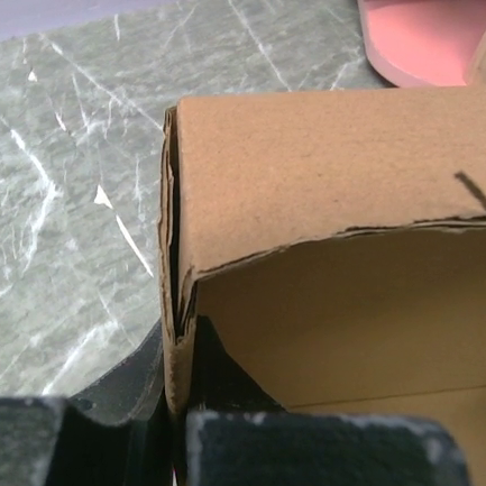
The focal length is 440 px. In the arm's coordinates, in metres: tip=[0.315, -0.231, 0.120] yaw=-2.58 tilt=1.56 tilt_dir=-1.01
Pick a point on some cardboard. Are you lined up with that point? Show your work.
Cardboard: pixel (363, 311)
Spot straight below the gripper: (191, 431)
Error right in the picture: about 0.071 m
Error up in the picture: about 0.023 m
Picture right, in the arm's axes = (cos(yaw), sin(yaw)) = (cos(-2.58), sin(-2.58)) = (-0.846, -0.533)
Picture up, in the arm's axes = (-sin(yaw), cos(yaw)) = (0.533, -0.846)
Move = error right * picture right + error up * picture up = 0.071 * (-0.846, -0.533) + 0.023 * (0.533, -0.846) = (-0.048, -0.057) m
Target = tip + move = (0.315, -0.231) + (-0.048, -0.057) = (0.267, -0.288) m
Distance to move = sqrt((-0.048)^2 + (-0.057)^2) = 0.075 m
Lined up (within 0.02 m)? 0.075 >= 0.02, so no
